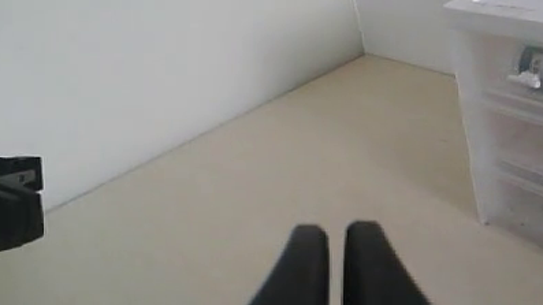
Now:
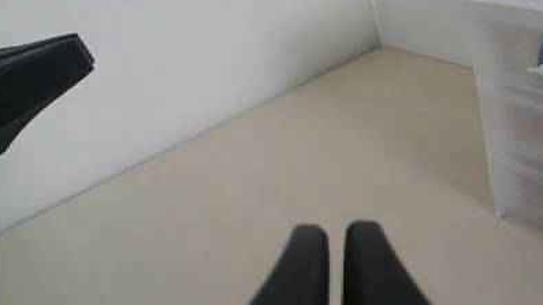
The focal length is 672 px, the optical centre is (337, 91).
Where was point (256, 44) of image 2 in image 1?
[240, 53]
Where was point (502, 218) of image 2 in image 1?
[486, 225]
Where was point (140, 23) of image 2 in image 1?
[122, 33]
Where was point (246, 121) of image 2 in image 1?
[231, 130]
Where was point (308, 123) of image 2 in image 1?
[293, 132]
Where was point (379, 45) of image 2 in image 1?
[363, 53]
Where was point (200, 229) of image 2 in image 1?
[184, 239]
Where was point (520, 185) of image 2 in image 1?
[503, 192]
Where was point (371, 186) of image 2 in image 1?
[355, 194]
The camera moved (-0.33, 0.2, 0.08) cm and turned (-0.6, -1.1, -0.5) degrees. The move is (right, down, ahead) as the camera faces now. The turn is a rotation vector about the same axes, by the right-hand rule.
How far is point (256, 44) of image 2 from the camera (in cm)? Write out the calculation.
Same point in image 1: (240, 53)
Lens distortion: small
With the camera's turn undone = (240, 53) rotated by (0.6, 1.1, 0.5) degrees = (253, 45)
Disparity in x = 253 - 256 = -3 px, too small to triangulate
Depth by eye: about 109.0 cm
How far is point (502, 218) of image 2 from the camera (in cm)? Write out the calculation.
Same point in image 1: (486, 225)
Lens distortion: small
With the camera's turn undone = (486, 225) rotated by (0.6, 1.1, 0.5) degrees = (498, 220)
Disparity in x = 498 - 502 = -4 px, too small to triangulate
Depth by eye: about 69.2 cm
